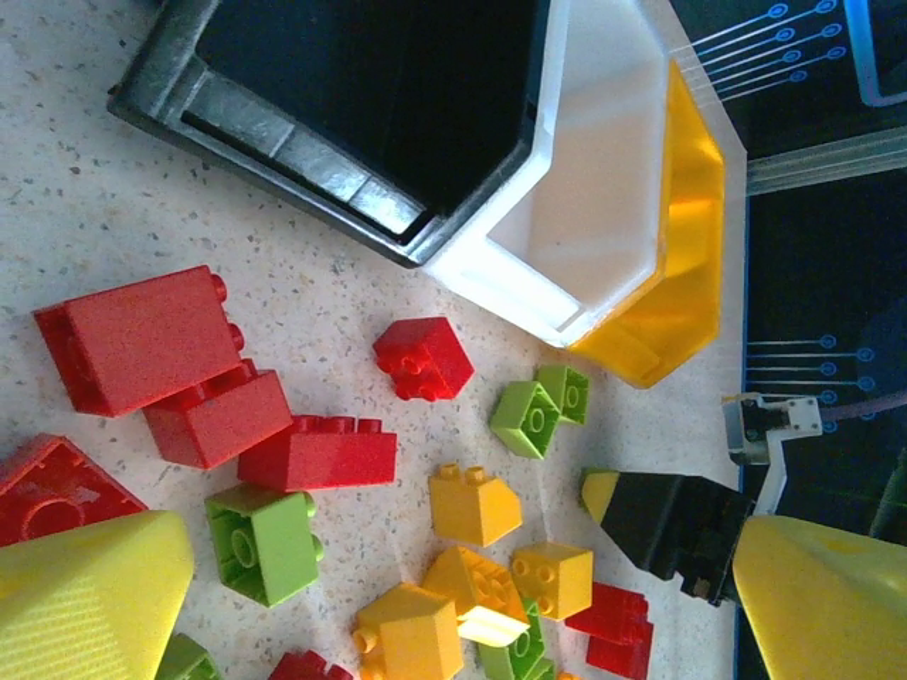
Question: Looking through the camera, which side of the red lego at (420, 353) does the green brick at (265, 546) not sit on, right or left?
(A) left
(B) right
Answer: B

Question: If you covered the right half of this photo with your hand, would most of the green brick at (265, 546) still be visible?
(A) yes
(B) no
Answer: A

